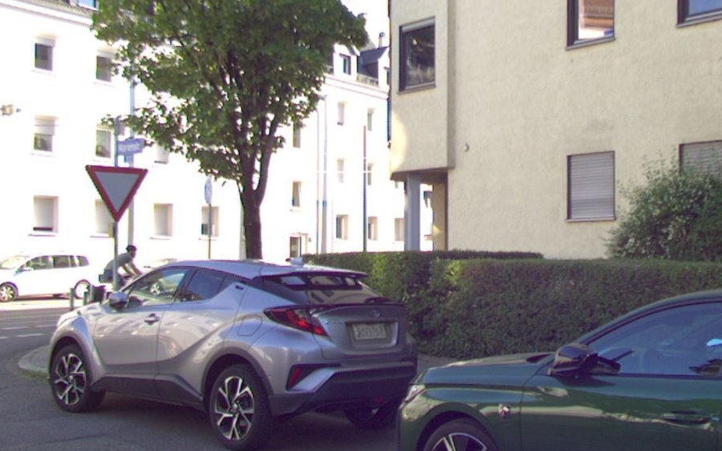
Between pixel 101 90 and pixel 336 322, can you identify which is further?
pixel 101 90

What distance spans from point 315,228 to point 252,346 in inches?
1453

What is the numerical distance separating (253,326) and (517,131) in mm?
8055

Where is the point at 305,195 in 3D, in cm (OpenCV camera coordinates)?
(-285, -153, 4286)

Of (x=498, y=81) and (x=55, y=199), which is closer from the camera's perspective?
(x=498, y=81)

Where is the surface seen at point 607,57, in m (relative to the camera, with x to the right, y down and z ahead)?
(3.82, -2.52, 12.16)

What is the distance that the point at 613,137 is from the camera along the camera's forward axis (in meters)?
12.1

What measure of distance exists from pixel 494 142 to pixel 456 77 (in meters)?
1.49

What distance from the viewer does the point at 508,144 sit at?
13.6 meters

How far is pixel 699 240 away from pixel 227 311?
18.5ft

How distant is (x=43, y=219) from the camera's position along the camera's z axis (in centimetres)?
3264

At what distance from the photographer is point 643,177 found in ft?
38.2

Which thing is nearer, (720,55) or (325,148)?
(720,55)

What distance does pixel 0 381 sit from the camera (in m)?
10.4

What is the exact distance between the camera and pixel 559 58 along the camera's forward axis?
12.9 metres

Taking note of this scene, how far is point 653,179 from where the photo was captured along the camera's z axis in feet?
37.8

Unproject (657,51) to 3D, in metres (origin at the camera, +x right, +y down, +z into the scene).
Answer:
(4.39, -2.51, 11.57)

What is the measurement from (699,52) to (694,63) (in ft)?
0.50

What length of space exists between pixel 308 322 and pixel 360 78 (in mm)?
42133

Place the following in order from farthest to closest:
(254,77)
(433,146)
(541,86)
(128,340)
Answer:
(254,77) > (433,146) > (541,86) > (128,340)

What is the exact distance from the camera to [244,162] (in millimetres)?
17472

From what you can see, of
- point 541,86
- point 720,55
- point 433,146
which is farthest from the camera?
point 433,146

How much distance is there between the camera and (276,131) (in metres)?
18.0
